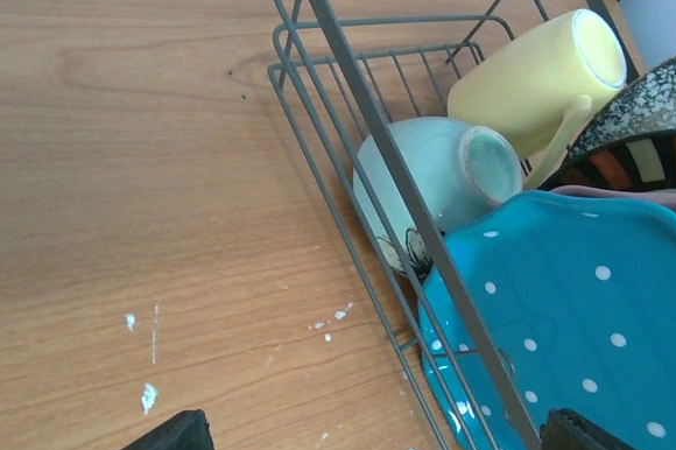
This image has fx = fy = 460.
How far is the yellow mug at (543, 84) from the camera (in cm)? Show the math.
Actual size ~ 7.6 cm
Edge pixels: (504, 47), (585, 123)
Apparent size = sqrt((585 - 504)**2 + (123 - 47)**2) = 111 px
Distance from the camera = focal length * actual size / apparent size = 460 * 7.6 / 111 = 31.5 cm
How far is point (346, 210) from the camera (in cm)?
30.7
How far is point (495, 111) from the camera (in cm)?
32.0
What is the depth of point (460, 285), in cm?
18.6
